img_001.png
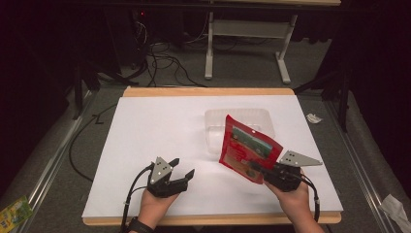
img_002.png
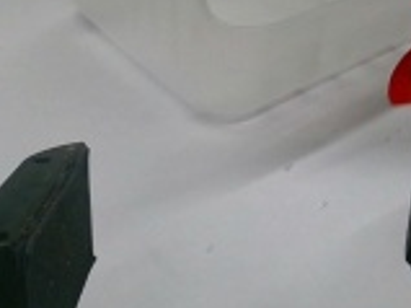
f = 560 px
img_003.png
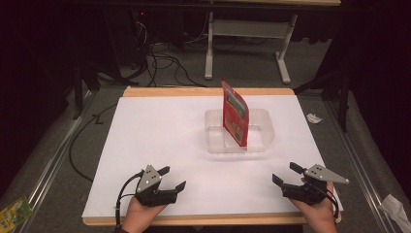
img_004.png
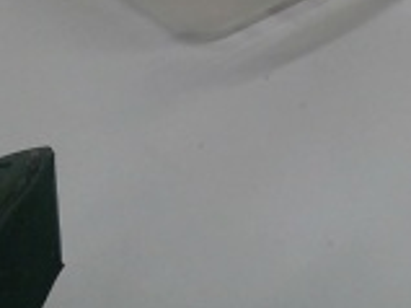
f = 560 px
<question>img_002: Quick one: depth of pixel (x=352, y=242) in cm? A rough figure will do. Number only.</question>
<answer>21</answer>
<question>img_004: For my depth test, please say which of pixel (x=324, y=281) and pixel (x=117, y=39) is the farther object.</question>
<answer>pixel (x=117, y=39)</answer>
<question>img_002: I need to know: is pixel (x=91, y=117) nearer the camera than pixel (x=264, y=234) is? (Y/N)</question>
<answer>N.</answer>
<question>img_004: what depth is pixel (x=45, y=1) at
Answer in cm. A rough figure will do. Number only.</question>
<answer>28</answer>
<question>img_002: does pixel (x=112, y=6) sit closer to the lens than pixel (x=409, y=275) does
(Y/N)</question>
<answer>N.</answer>
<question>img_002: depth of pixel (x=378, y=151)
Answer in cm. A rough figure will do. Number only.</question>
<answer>25</answer>
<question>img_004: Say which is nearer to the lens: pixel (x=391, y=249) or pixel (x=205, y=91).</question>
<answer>pixel (x=391, y=249)</answer>
